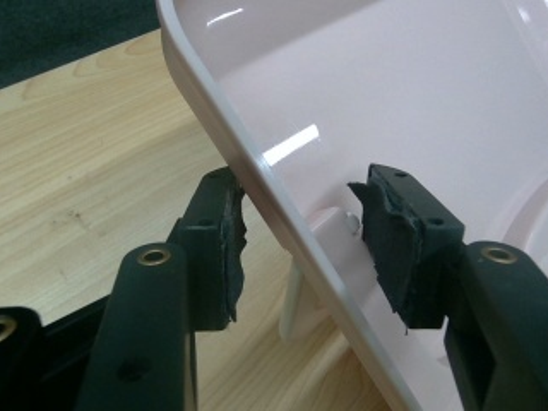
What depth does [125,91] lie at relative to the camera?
0.299m

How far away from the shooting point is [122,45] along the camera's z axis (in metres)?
0.323

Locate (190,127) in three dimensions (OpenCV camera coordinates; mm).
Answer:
(-65, -61, 292)

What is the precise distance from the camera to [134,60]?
31.7 cm

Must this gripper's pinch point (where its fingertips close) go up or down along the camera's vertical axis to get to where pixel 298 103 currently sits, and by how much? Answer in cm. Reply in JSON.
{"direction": "up", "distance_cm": 3.4}

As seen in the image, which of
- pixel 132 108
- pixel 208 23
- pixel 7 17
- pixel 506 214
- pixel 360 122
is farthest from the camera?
pixel 7 17

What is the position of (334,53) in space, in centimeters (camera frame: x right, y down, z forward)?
(2.5, -6.3, 15.4)

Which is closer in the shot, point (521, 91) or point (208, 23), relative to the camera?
point (208, 23)

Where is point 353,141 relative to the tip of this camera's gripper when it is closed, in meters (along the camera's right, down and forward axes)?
(0.027, -0.022, 0.046)

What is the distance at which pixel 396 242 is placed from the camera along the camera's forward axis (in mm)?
92

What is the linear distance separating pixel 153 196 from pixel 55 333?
19.8 centimetres

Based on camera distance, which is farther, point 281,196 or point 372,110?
point 372,110

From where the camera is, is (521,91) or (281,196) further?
(521,91)

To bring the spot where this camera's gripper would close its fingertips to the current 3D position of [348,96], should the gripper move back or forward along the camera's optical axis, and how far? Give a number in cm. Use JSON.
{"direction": "forward", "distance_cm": 4.8}

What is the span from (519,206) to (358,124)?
0.359 feet

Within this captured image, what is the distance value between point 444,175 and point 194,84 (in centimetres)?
13.3

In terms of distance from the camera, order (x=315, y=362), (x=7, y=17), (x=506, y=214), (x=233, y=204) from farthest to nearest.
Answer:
(x=7, y=17) → (x=315, y=362) → (x=506, y=214) → (x=233, y=204)

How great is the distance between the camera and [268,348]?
218mm

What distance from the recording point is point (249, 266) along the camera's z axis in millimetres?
242

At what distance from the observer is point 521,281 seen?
6.7 cm

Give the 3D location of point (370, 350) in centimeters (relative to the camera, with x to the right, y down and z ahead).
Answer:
(2.5, 3.7, 9.5)

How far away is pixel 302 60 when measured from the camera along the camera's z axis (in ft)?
0.476

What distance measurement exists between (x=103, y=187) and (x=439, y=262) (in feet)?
0.759

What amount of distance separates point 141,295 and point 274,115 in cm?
8.9

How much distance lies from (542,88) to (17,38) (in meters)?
1.423

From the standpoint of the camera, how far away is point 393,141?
6.47 inches

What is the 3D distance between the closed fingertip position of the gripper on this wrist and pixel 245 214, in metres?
0.155
